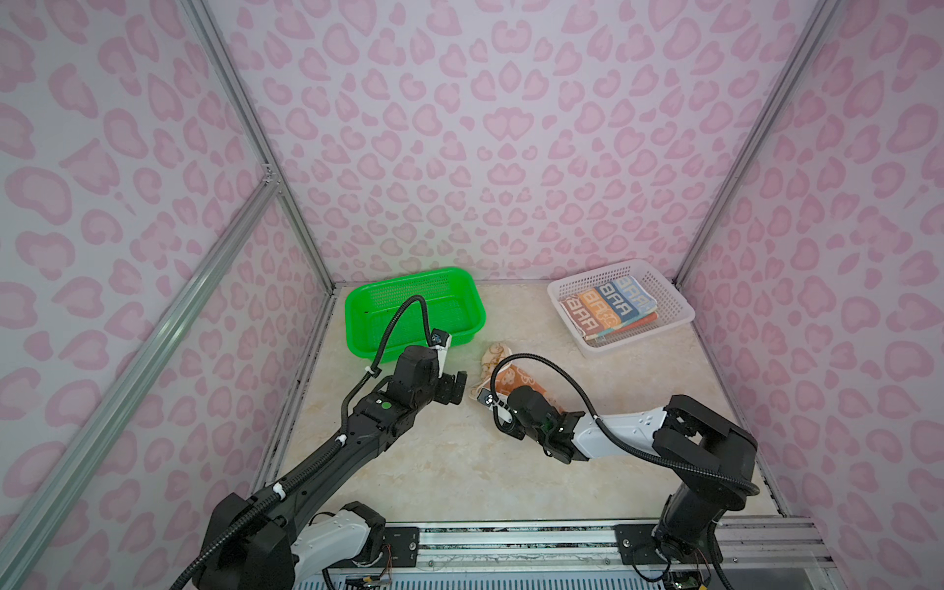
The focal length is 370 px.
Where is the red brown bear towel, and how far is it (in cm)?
(651, 316), 109.1 cm
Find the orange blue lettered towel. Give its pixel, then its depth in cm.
(622, 304), 109.5 cm
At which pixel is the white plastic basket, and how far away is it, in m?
(628, 302), 1.101 m
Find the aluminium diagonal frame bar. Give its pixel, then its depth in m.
(270, 191), 0.896 m
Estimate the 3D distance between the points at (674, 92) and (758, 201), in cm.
34.6
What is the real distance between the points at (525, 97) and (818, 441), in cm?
97.6
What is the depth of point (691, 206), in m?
1.05
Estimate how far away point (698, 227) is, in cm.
111.0
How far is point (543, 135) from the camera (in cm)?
91.1
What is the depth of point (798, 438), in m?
0.81
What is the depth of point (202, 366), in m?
0.75
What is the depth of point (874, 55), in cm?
64.5
